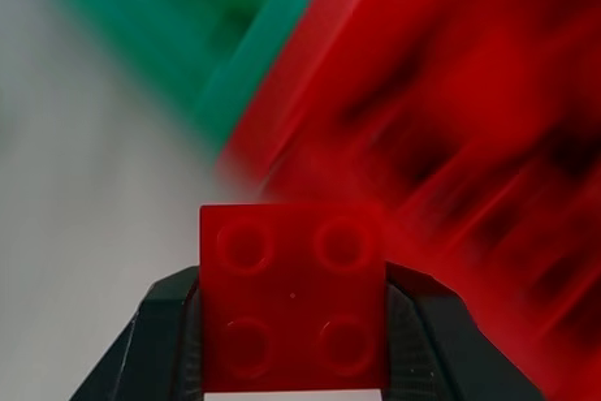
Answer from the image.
Operator: Camera distance of the red studded block at [290, 272]? Measure in cm. Roughly is fine. Leave out the unit.
Robot: 9
Operator: How wide is the red studded block at [290, 272], for grasping purposes? Measure in cm. Roughly is fine. Leave out the unit.
Robot: 3
